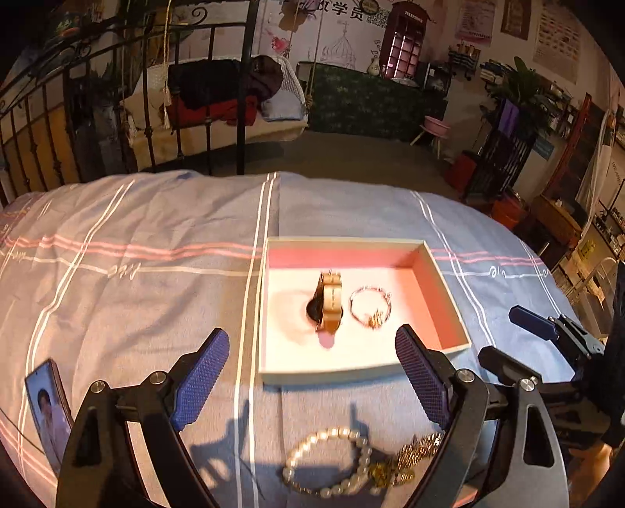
Of point (406, 130) and point (158, 101), the one nearer the lens is point (158, 101).
Of point (404, 142) and point (350, 108), the one nearer the lens is point (350, 108).
Of point (214, 456) and point (294, 302), the one nearer the lens is point (214, 456).
Straight-line distance, point (158, 101) to point (294, 302): 154.8cm.
Point (340, 442) lies at roughly 16.4cm from the camera.
